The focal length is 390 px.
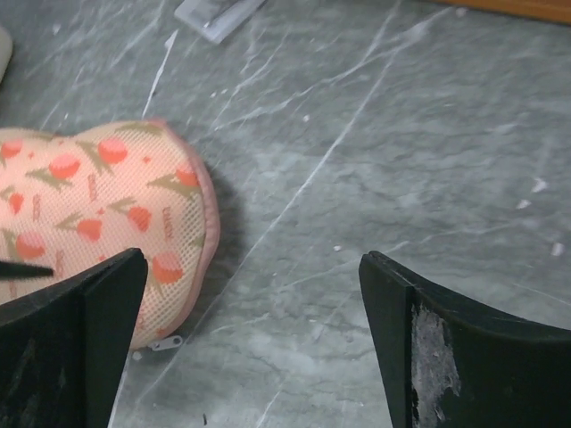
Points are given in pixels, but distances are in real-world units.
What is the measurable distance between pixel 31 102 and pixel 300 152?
32.8cm

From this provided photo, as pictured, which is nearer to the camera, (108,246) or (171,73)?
(108,246)

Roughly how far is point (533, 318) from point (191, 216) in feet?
0.715

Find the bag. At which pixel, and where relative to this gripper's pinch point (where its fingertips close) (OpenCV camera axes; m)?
(78, 197), offset (-0.149, -0.031, 0.144)

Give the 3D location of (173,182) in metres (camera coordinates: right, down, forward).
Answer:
(-0.079, -0.022, 0.270)

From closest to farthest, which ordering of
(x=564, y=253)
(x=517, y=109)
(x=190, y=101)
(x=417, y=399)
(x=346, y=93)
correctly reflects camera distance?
1. (x=417, y=399)
2. (x=564, y=253)
3. (x=517, y=109)
4. (x=346, y=93)
5. (x=190, y=101)

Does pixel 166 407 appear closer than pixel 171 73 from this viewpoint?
Yes

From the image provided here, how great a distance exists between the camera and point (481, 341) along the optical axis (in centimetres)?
6.7

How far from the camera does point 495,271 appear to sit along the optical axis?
23.8cm

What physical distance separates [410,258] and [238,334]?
0.420 feet

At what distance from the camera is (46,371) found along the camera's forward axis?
3.18 inches

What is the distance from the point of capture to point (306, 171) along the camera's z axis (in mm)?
294

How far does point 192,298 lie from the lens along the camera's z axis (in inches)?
10.32

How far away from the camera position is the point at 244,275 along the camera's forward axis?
0.283 m

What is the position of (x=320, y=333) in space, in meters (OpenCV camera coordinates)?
(0.023, 0.078, 0.256)

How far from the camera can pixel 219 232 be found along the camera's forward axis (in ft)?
0.883

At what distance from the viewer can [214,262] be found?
293mm

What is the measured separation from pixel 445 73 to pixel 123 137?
0.800ft
